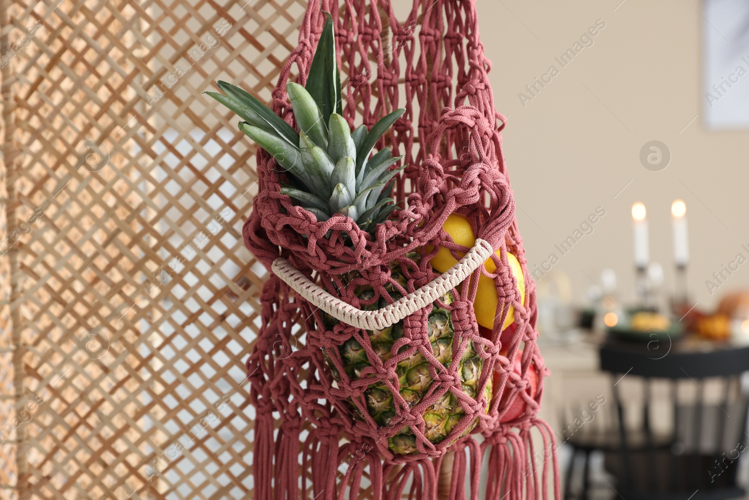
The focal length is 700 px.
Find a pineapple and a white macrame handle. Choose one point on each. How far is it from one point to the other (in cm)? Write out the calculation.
Pineapple: pixel (368, 204), depth ≈ 50.9 cm
White macrame handle: pixel (392, 308), depth ≈ 47.8 cm
Offset across the image ≈ 7.5 cm
Depth offset = 50.9 - 47.8 = 3.1 cm
Distance = √(offset across the image² + depth offset²) = √(7.5² + 3.1²) = 8.1 cm
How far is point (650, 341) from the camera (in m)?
1.213
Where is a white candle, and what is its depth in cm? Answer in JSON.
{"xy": [640, 235], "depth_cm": 138.5}
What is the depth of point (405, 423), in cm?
49.1
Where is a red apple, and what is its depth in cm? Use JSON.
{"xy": [519, 398], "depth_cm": 54.1}
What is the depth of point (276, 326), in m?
0.558
